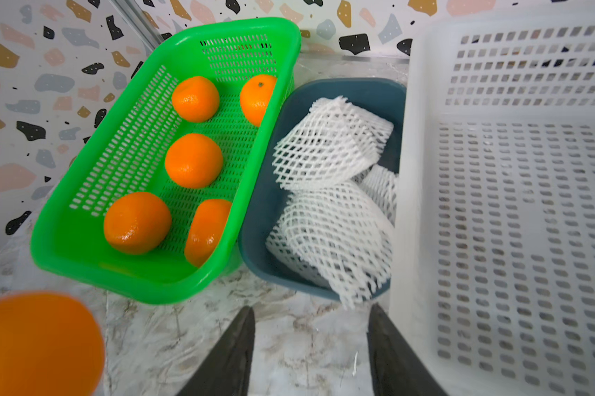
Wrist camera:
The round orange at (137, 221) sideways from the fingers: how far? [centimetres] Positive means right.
-21.7

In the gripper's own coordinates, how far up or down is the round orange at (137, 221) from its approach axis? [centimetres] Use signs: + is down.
8.1

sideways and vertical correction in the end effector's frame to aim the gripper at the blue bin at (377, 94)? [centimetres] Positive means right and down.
(8.3, -4.9)

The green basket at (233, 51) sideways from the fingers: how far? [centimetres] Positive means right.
-13.5

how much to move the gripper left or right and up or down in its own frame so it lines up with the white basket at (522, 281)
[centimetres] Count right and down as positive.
(19.6, 8.5)

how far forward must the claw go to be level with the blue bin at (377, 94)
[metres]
0.256

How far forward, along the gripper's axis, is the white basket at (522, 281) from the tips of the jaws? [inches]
3.8

